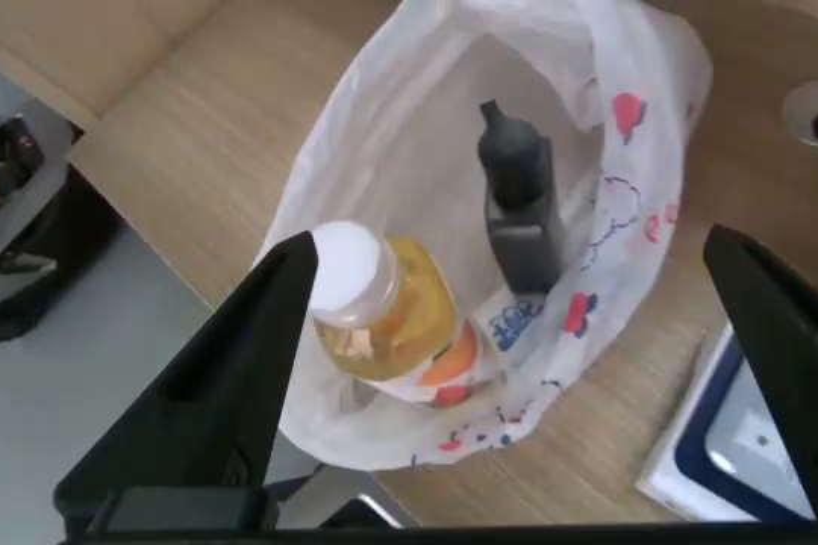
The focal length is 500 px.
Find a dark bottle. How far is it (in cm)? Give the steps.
Pixel: (523, 221)
Edges: (484, 200), (555, 192)
Size in the image = √((555 − 484)² + (200 − 192)²) = 71 px
Actual size ≈ 4.1 cm
Distance = focal length × actual size ÷ size in the image = 500 × 4.1 ÷ 71 = 28.9 cm
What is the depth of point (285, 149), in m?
0.444
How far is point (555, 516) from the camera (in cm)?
28.5
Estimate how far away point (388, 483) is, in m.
0.309
